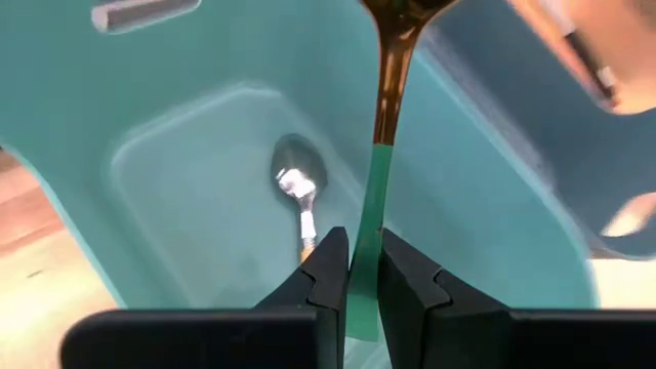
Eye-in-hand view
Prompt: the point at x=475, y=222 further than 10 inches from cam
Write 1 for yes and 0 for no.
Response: 0

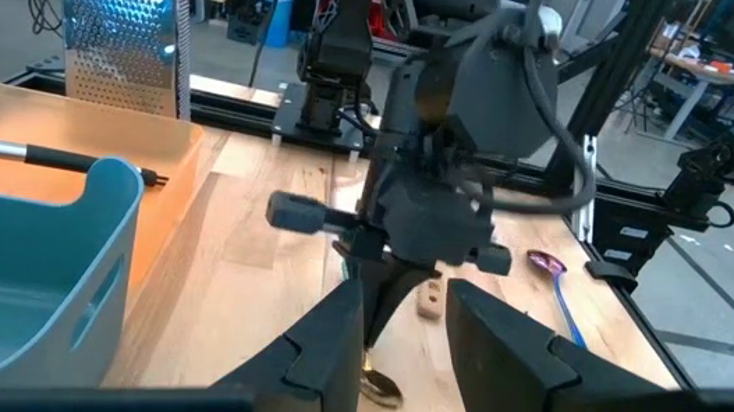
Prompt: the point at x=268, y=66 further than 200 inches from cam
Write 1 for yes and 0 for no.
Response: 0

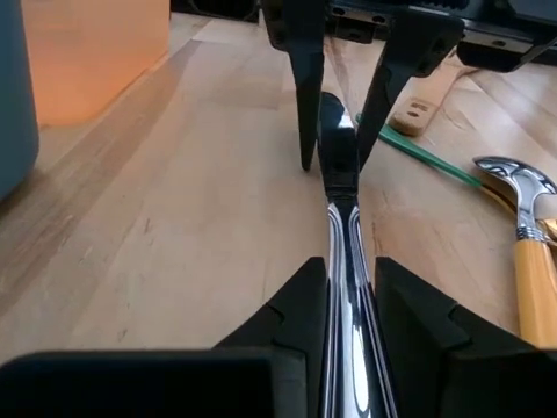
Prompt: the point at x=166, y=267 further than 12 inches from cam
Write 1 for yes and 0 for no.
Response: 0

